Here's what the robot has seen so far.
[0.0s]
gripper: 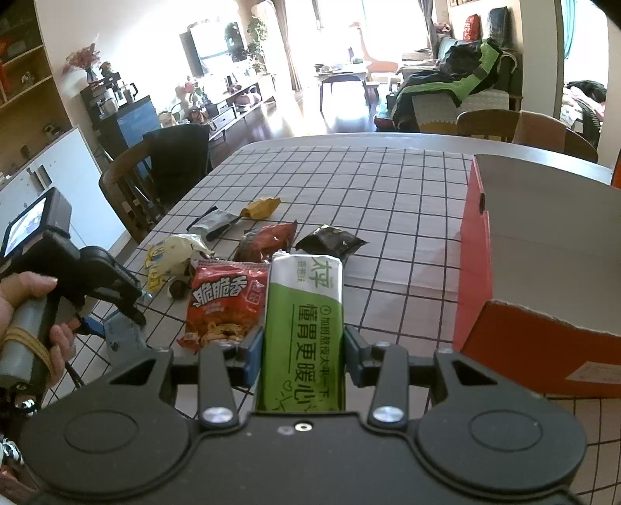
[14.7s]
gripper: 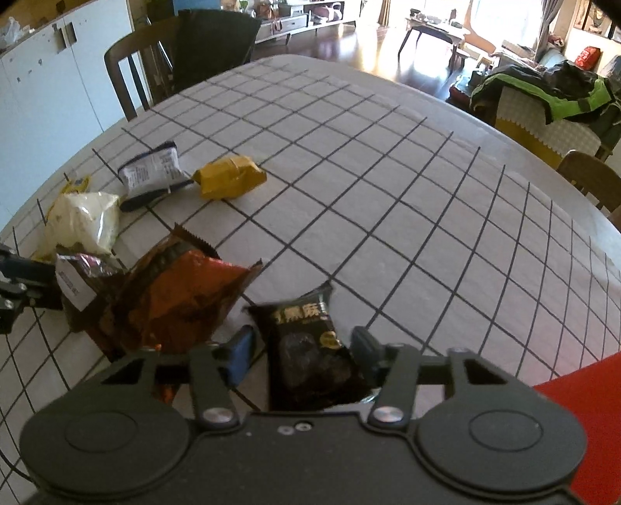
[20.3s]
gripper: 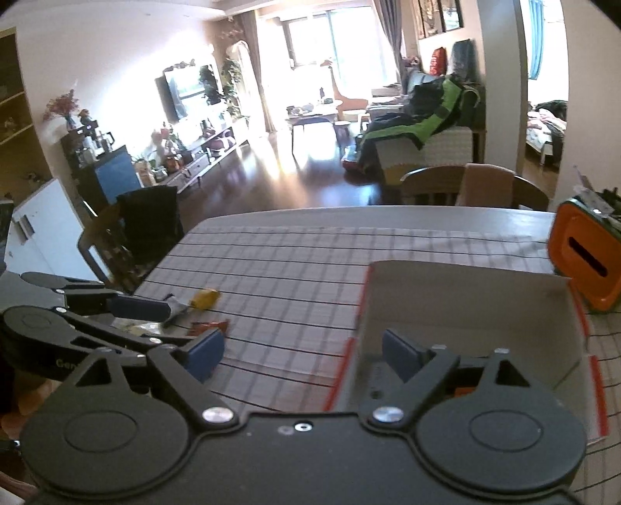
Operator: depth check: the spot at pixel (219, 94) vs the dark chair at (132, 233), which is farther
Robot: spot at pixel (219, 94)
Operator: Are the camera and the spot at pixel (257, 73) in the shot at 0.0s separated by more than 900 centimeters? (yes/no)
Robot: no
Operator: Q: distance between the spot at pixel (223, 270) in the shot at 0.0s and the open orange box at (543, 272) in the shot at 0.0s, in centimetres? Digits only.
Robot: 37.3
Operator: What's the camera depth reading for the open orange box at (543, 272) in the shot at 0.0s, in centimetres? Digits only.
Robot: 25.5
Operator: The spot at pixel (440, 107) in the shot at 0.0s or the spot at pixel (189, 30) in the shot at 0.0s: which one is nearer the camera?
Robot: spot at pixel (440, 107) in the shot at 0.0s
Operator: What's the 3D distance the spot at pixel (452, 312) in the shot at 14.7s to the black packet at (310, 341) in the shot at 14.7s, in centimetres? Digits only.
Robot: 10.9
